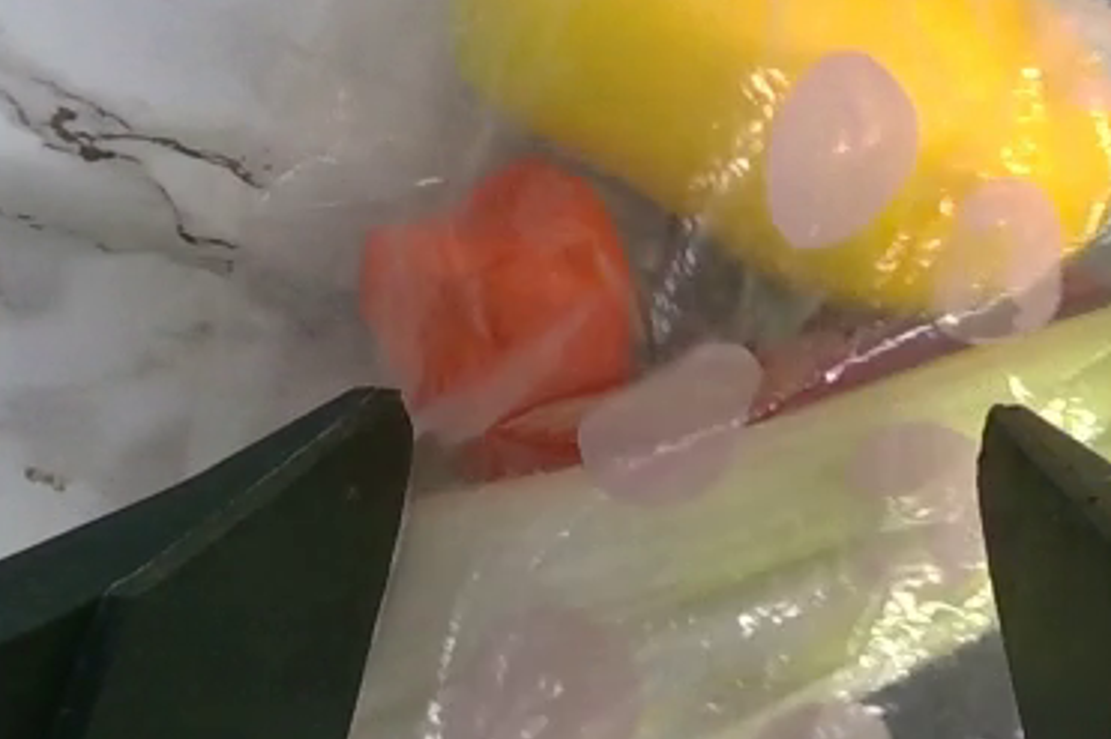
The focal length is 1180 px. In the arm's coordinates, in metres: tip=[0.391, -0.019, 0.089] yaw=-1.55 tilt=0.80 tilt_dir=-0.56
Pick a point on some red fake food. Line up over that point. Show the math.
Red fake food: pixel (495, 303)
Spot straight below the gripper: (669, 425)
Error right in the image ≈ -0.017 m
Error up in the image ≈ 0.014 m
Image right, in the arm's axes = (cos(yaw), sin(yaw)) = (cos(-1.55), sin(-1.55)) = (0.021, -1.000)
Image up, in the arm's axes = (-sin(yaw), cos(yaw)) = (1.000, 0.021)
Move = error right × image right + error up × image up = -0.017 × (0.021, -1.000) + 0.014 × (1.000, 0.021) = (0.014, 0.017) m
Target = tip + move = (0.391, -0.019) + (0.014, 0.017) = (0.405, -0.002) m
Distance to move = √(0.014² + 0.017²) = 0.022 m
Lined up before moving (within 0.02 m)? 0.022 ≥ 0.02, so no
